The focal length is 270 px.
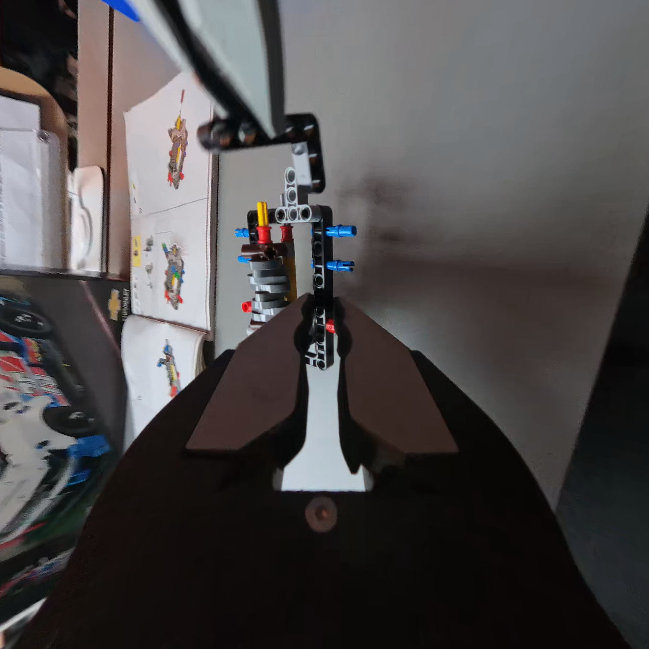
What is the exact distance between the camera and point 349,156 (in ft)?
0.58

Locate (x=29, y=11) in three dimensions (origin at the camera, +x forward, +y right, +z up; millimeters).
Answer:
(1312, -1423, 1506)

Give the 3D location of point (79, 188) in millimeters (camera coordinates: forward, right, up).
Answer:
(498, -448, 248)

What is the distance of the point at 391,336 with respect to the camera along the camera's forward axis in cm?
10.2

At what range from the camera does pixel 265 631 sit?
0.04 metres

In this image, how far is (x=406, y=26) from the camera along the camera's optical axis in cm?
15.3

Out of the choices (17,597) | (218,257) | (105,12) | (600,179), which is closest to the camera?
(600,179)

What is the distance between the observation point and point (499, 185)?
13.1 centimetres

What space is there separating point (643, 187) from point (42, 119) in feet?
1.94

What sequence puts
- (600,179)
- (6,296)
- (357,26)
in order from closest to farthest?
(600,179) → (357,26) → (6,296)

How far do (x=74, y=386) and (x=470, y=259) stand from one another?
19.01 inches

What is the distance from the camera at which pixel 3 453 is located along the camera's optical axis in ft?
1.08

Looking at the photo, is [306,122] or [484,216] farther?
[484,216]

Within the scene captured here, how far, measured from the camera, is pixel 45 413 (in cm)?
35.0

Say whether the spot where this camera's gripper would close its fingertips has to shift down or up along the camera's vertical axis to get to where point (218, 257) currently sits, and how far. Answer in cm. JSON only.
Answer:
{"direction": "up", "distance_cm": 5.1}

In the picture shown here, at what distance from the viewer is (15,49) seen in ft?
4.18

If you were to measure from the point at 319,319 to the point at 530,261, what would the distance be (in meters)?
0.10

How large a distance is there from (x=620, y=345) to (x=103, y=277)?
1.617 feet

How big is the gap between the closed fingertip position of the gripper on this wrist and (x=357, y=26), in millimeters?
174

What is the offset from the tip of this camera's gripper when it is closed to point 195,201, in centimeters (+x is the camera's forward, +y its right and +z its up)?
(12.2, -13.0, 10.9)

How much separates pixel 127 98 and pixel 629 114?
521 millimetres

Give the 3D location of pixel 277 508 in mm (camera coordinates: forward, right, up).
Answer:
(51, -9, -34)

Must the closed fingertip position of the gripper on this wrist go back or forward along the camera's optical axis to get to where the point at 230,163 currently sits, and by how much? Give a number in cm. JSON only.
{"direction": "forward", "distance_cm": 9.7}

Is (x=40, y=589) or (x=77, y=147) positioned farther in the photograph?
(x=77, y=147)

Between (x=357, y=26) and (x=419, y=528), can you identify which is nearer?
(x=419, y=528)

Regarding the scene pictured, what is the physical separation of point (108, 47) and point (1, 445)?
563mm

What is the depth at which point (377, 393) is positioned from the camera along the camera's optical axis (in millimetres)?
79
